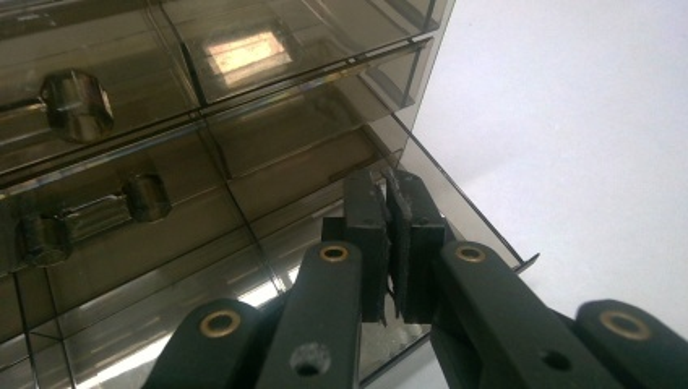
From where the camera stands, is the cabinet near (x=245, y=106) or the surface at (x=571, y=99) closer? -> The cabinet near (x=245, y=106)
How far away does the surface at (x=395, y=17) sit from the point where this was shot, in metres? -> 0.104 metres
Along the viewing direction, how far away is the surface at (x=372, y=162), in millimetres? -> 172 millimetres
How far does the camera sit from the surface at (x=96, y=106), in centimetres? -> 6.7 centimetres
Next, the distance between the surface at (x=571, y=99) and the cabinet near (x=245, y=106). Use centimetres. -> 20.3 centimetres
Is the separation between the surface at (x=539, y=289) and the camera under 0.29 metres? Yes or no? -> Yes
